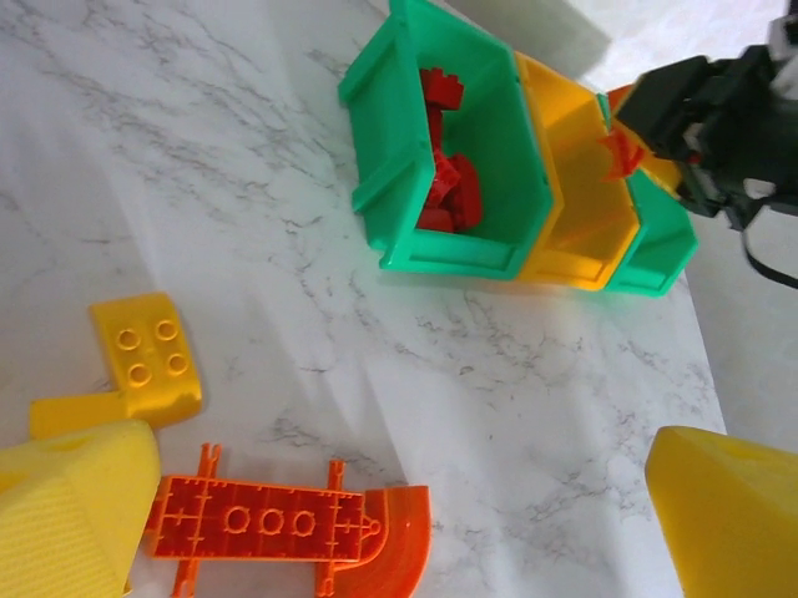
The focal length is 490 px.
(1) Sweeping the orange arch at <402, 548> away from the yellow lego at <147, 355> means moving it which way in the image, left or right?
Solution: right
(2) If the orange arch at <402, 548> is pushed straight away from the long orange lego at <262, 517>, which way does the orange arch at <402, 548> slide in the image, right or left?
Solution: right
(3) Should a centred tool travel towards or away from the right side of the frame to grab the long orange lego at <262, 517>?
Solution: away from
